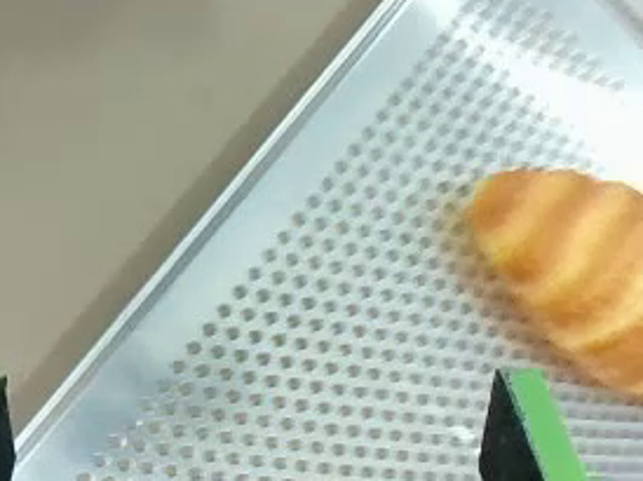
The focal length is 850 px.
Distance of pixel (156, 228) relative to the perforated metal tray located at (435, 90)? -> 0.115 meters.
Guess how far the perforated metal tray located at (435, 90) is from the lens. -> 0.312 meters.
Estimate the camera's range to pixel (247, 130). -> 0.292 meters.
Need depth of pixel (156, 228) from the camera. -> 0.282 meters.
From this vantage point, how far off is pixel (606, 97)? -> 0.335 meters.
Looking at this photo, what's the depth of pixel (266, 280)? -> 0.291 meters.
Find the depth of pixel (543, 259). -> 0.285 meters.
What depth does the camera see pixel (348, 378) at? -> 0.298 meters.
